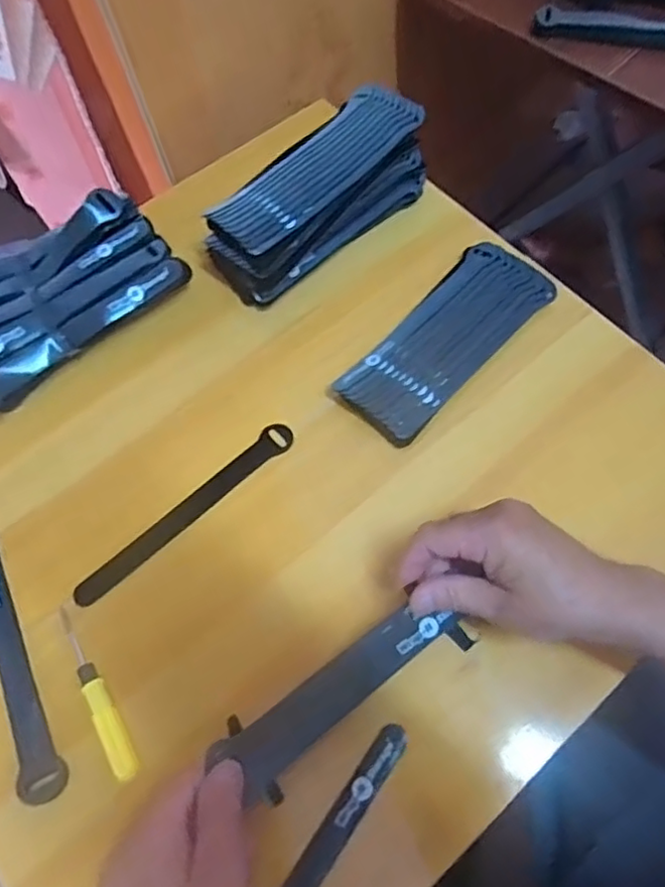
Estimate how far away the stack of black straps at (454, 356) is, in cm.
53.2
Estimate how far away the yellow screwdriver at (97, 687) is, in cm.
42.4
